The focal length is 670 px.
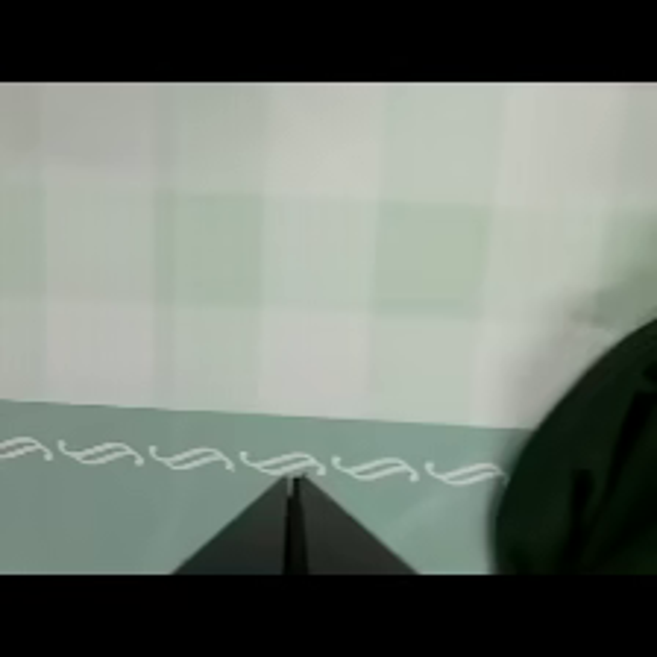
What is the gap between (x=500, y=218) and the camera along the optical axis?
24.6cm

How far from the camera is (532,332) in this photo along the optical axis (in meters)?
0.255

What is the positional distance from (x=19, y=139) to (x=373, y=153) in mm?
129

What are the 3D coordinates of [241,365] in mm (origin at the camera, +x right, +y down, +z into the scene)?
(-17, 0, 262)

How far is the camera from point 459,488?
26.9cm

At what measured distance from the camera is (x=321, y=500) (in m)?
0.175

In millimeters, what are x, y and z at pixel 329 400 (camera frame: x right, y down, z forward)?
(18, 14, 264)

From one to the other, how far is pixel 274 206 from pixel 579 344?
126 mm

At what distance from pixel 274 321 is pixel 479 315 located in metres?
0.078

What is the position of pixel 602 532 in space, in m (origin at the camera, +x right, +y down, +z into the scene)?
(0.124, 0.065, 0.264)

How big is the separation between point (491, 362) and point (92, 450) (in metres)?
0.161

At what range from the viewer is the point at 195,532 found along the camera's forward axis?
0.913 feet

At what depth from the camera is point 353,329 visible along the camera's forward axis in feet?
0.845

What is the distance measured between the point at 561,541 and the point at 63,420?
0.204 metres

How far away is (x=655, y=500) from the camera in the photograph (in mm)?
258

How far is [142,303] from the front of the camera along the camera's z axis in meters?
0.258

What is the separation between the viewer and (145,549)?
281 millimetres

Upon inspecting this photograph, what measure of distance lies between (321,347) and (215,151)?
0.271 ft
